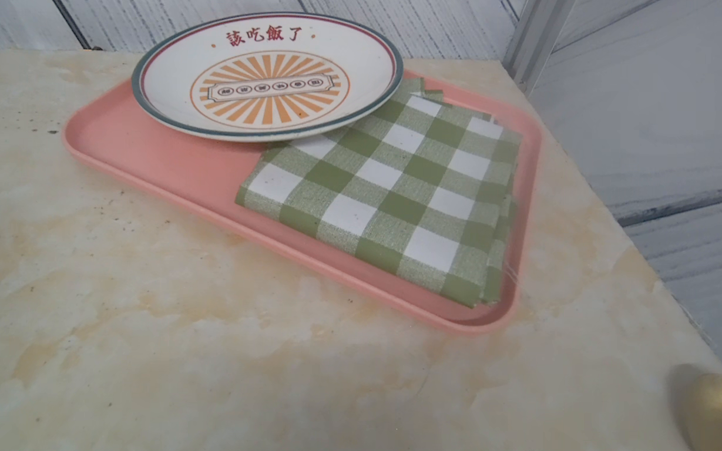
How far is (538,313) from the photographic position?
228 millimetres

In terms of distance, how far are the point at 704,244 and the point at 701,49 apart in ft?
0.426

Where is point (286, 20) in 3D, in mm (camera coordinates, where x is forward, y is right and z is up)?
(363, -70, 175)

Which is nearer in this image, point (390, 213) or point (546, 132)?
point (390, 213)

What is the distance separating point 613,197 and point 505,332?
0.225 metres

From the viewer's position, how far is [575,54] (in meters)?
0.405

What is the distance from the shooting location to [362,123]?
0.953 ft

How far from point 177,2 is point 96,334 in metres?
0.295

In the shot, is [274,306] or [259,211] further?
[259,211]

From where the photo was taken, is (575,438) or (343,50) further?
(343,50)

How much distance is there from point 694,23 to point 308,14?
298mm

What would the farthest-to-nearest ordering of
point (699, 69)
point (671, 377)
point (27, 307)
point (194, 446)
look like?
point (699, 69), point (671, 377), point (27, 307), point (194, 446)

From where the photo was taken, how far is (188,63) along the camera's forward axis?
1.044ft

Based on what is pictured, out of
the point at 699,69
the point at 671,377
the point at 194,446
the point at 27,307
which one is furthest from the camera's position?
the point at 699,69

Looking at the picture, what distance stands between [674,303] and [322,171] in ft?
0.731

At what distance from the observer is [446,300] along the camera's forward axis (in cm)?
21.9

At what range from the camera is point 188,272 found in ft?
0.684

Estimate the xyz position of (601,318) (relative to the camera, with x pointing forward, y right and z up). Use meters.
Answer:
(0.233, 0.135, -0.049)

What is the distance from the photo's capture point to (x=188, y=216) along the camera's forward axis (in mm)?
232

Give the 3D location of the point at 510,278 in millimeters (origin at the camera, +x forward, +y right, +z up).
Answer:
(230, 83, -28)

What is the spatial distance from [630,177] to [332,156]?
0.264 meters

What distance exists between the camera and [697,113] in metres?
0.307

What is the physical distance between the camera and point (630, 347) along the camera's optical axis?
22.4 centimetres
